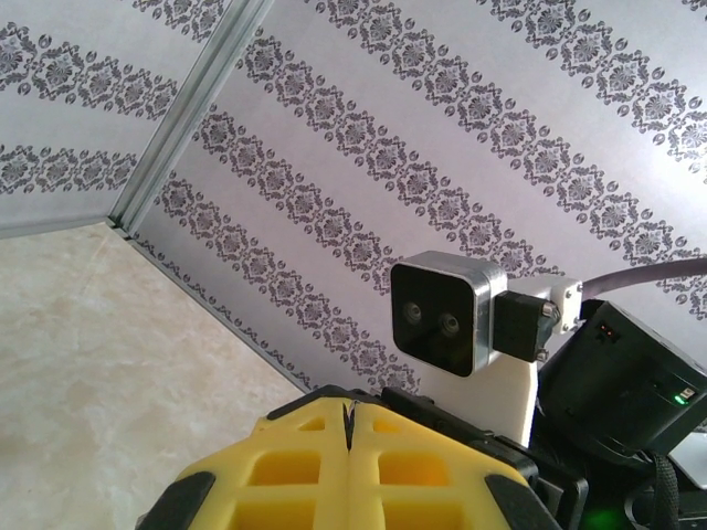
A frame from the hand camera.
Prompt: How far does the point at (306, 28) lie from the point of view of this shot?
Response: 63cm

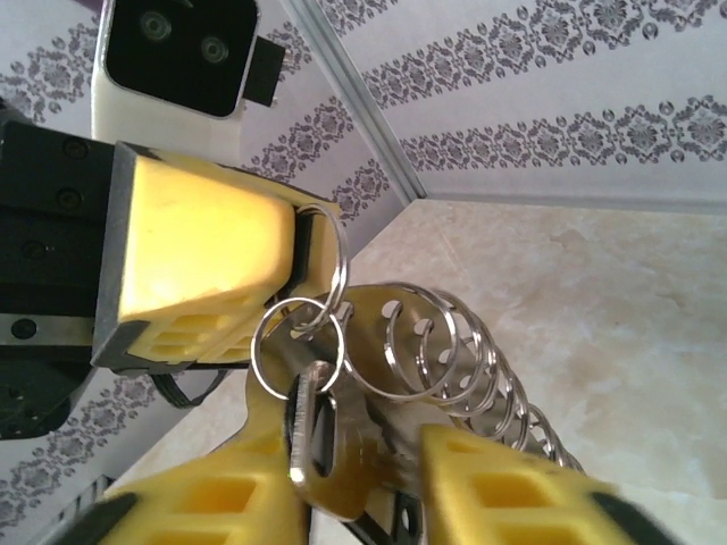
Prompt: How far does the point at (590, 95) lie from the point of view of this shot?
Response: 49cm

